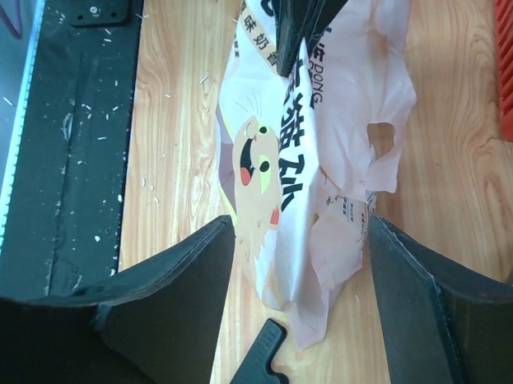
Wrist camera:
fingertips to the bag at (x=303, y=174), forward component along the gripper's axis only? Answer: 1.0in
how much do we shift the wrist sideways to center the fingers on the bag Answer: 0.3in to the right
